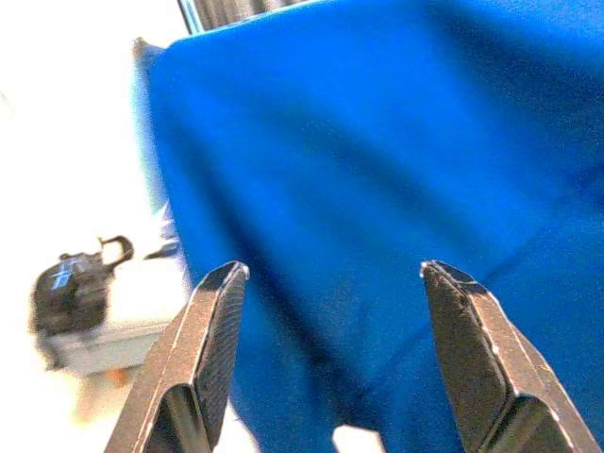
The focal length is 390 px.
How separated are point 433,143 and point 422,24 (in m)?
0.042

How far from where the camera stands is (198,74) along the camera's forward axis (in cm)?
14.1

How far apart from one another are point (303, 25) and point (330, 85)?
2.3 cm

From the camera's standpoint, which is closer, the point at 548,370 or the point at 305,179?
the point at 548,370

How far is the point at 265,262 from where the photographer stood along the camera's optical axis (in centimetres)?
14.9

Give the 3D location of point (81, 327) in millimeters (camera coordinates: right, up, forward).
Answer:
(-490, -221, 832)

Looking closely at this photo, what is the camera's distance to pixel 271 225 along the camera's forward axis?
0.147 metres

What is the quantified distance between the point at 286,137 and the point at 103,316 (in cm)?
85.8

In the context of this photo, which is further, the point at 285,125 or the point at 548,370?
the point at 285,125

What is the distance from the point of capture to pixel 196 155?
0.141 meters

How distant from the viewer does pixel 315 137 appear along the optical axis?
144mm

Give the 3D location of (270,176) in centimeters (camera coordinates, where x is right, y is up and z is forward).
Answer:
(-1.4, 1.8, 14.5)

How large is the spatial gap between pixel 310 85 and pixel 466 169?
67 millimetres

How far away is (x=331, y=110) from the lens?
141 mm

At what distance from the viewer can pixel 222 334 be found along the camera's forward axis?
8.3 cm

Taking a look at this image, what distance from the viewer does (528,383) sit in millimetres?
67

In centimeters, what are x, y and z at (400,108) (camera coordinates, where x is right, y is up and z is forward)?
(3.5, 4.3, 14.2)

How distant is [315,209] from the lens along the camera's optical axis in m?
0.148

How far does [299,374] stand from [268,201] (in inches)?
2.80

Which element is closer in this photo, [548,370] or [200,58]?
[548,370]
